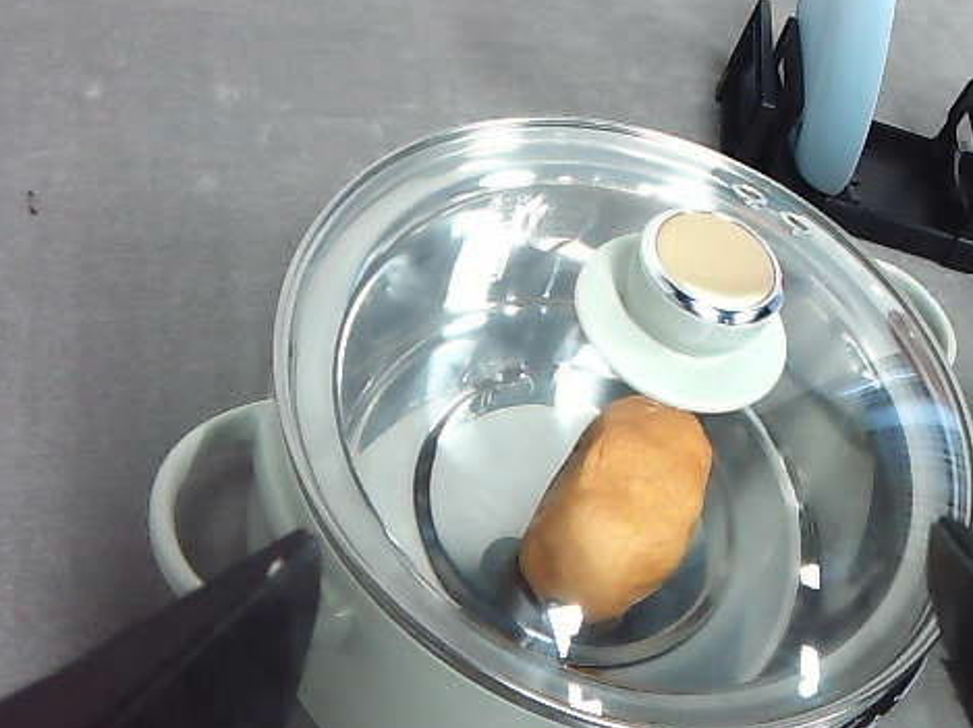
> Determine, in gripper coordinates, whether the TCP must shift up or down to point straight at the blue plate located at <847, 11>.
up
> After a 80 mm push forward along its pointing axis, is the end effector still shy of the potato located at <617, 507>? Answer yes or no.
yes
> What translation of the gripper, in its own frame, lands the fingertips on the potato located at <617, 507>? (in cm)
left: 0.5 cm, then down: 10.2 cm, then forward: 17.7 cm
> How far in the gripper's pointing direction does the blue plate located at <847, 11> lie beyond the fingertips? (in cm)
42.5 cm
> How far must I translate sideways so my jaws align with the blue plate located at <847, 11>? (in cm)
right: 11.6 cm
